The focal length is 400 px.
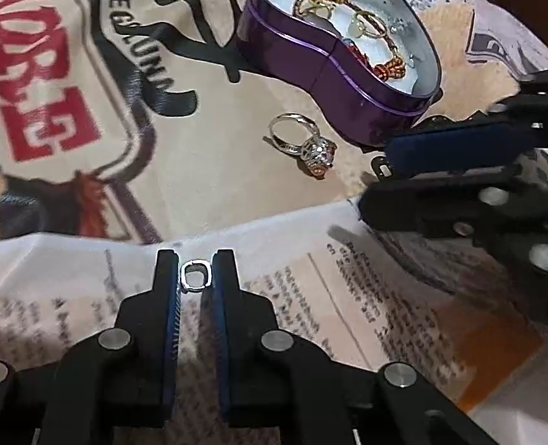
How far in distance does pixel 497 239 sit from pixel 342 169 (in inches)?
3.42

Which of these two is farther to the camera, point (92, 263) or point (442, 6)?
point (442, 6)

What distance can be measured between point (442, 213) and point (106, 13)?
0.16m

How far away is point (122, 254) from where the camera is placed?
12.1 cm

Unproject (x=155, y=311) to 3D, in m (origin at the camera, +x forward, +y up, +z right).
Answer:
(0.091, -0.022, -0.027)

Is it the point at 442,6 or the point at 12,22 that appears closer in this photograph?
the point at 12,22

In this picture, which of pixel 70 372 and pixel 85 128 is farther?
pixel 85 128

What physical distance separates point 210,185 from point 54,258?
0.210 feet

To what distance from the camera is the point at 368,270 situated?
149mm

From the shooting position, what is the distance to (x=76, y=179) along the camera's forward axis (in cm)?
12.5

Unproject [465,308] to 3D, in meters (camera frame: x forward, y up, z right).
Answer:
(0.136, -0.034, 0.073)

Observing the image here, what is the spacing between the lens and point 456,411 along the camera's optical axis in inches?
2.58

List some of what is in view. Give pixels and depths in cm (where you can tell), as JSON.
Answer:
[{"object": "pale stone", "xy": [302, 143], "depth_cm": 16.8}, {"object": "purple heart-shaped tin", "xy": [300, 66], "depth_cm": 17.1}, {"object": "bedspread", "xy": [42, 108], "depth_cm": 12.5}, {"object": "small silver ring", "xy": [195, 274]}]

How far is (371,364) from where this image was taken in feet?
0.42

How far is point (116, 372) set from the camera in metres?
0.07

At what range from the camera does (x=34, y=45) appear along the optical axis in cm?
12.8

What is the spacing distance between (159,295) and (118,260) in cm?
3.1

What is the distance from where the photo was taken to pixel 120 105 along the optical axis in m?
0.15
